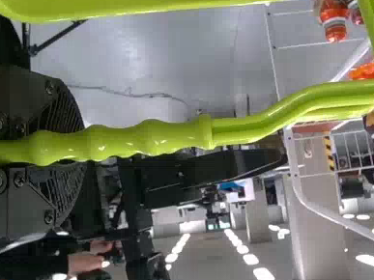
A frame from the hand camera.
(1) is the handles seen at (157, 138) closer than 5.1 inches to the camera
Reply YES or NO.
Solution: NO
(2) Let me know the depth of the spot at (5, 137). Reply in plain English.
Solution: It's roughly 6.1 inches from the lens.
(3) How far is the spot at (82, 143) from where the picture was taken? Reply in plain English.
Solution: 6.3 inches or so.
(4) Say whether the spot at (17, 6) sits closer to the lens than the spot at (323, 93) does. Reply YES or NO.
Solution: NO
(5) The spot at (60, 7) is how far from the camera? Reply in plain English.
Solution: Its depth is about 14.2 inches.
